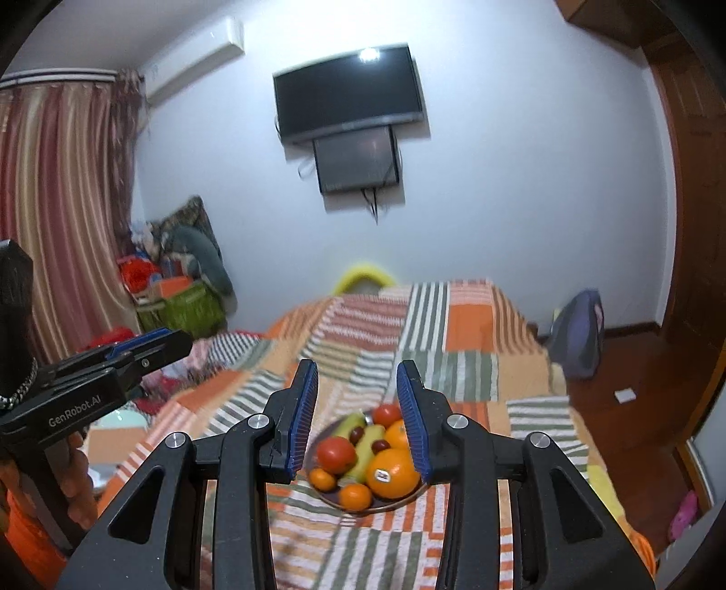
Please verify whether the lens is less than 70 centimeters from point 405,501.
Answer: Yes.
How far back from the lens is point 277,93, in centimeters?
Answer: 113.3 centimeters.
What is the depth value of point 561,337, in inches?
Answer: 45.0 inches.
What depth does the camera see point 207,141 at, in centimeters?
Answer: 137.8 centimeters.
